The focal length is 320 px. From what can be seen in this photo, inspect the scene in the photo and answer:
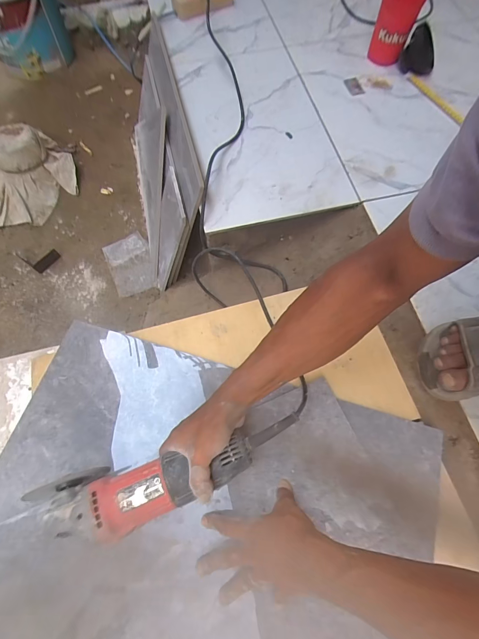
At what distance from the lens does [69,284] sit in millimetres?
828

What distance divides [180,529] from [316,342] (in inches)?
11.84

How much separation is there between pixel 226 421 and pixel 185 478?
7.8 cm

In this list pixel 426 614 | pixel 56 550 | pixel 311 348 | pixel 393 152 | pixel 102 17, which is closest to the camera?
pixel 426 614

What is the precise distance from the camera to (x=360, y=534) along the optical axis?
16.06 inches

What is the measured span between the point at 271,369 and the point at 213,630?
0.321 metres

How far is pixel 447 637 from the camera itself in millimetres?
204

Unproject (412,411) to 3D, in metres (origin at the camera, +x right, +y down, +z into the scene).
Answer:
(0.266, 0.141, 0.496)

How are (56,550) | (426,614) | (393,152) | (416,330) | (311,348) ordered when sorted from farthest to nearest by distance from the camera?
(393,152)
(416,330)
(56,550)
(311,348)
(426,614)

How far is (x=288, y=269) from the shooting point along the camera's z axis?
0.644 meters

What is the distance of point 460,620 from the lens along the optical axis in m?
0.204

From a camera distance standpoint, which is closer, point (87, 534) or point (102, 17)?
point (87, 534)

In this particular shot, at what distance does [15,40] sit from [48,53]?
14.0 cm

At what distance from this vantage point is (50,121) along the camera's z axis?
3.338 ft

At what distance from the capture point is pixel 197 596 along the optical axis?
0.394 metres

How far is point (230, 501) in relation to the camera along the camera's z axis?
1.394ft

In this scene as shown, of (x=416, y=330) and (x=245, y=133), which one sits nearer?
(x=416, y=330)

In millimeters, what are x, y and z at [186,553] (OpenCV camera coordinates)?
(-67, 296, 408)

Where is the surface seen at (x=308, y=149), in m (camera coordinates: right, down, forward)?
(0.142, -0.349, 0.663)

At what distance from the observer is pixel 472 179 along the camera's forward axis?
20.5cm

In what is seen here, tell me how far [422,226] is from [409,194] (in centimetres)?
44.5

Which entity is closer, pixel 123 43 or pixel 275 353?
pixel 275 353

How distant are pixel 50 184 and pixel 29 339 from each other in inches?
17.67
